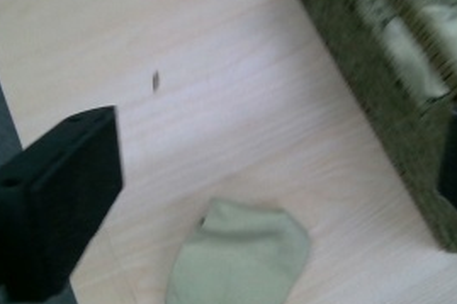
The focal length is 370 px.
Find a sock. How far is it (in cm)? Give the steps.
Pixel: (243, 255)
Opposite edges: (178, 260), (293, 281)
Size in pixels = √((293 - 178)² + (281 - 260)²) = 117 px
True size ≈ 8.0 cm
Depth = focal length × true size / size in pixels = 370 × 8.0 / 117 = 25.3 cm
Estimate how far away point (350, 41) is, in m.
0.251
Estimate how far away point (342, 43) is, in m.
0.265
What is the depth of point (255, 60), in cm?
29.3
